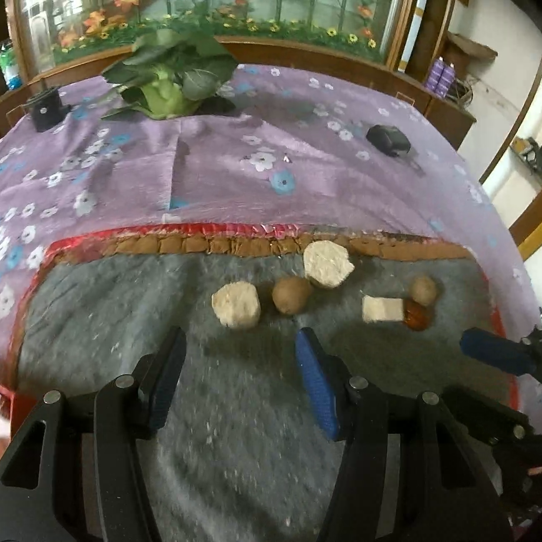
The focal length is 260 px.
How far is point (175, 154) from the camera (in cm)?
21.8
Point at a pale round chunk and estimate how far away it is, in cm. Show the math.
Pixel: (236, 305)
Edge pixels: (230, 283), (241, 328)
Span in the image = √((241 − 230)² + (328 − 283)²) = 46 px
Physical span ≈ 2.5 cm
Depth = focal length × physical span / span in the image = 260 × 2.5 / 46 = 14.1 cm
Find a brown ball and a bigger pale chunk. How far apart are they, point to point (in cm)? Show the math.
Brown ball: at (291, 295), depth ≈ 13.1 cm
Bigger pale chunk: at (327, 264), depth ≈ 14.3 cm
Difference in the image plane ≈ 2.9 cm
Depth difference = 14.3 − 13.1 = 1.2 cm
Straight-line distance = √(difference in the image plane² + depth difference²) = √(2.9² + 1.2²) = 3.1 cm
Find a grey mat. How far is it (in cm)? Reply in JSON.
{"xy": [110, 300], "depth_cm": 14.0}
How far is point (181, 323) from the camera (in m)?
0.137
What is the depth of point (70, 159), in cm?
22.1
